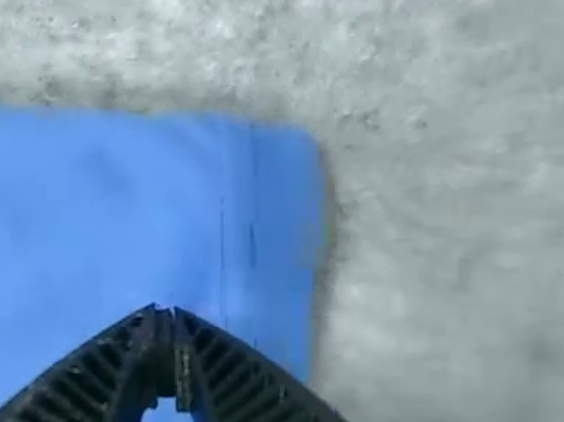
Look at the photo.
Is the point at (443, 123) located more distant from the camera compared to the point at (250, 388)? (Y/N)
Y.
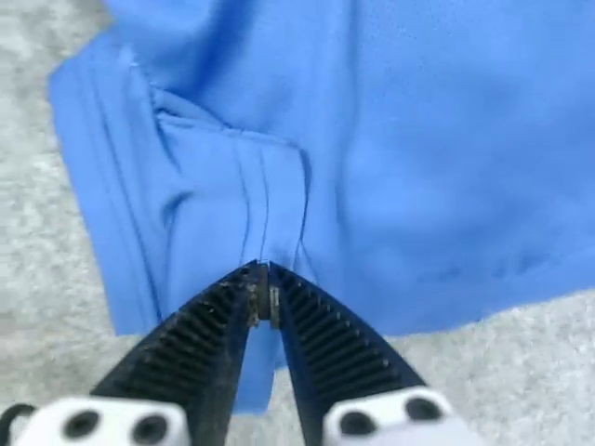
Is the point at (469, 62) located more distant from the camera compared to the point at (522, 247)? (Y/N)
N.
